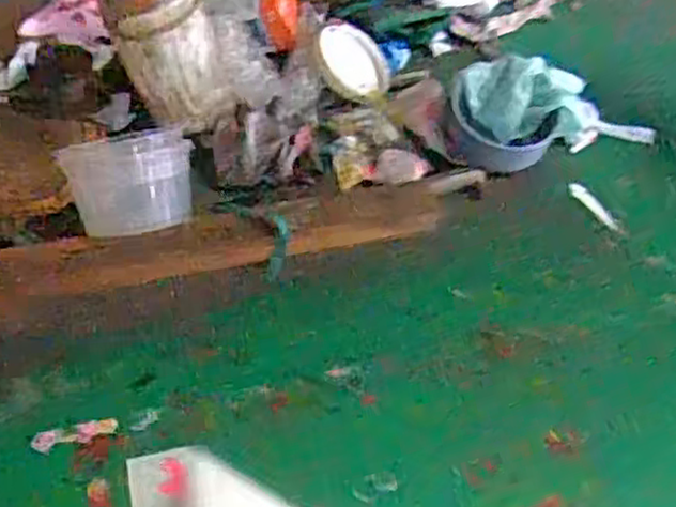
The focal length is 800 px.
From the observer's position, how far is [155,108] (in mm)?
813

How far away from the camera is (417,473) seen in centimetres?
60.1

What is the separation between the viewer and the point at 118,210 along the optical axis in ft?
2.376

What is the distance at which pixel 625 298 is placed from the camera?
0.718 meters

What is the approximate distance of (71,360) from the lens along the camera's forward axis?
0.668m

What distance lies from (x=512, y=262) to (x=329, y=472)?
291 mm

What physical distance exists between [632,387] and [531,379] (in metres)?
0.081

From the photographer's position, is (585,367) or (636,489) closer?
(636,489)

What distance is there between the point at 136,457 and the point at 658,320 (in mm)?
450

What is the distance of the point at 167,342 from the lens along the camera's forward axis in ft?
2.246

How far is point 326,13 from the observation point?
939mm

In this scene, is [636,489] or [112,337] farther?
[112,337]

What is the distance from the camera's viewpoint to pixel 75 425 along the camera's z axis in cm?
62.9

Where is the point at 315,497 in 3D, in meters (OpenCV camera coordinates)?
(-0.017, 0.177, 0.583)

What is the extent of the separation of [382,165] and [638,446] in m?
0.352

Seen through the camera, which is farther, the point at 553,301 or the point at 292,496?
the point at 553,301

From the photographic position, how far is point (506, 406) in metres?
0.644

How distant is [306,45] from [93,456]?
47.9cm

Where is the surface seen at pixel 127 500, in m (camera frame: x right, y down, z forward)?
(-0.150, 0.177, 0.582)

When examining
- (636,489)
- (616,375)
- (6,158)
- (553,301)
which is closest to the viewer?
(636,489)

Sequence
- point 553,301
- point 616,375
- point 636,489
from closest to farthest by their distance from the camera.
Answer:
point 636,489 < point 616,375 < point 553,301

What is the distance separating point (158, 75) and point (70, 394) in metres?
0.320

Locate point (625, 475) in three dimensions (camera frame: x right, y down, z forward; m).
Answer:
(0.212, 0.164, 0.588)
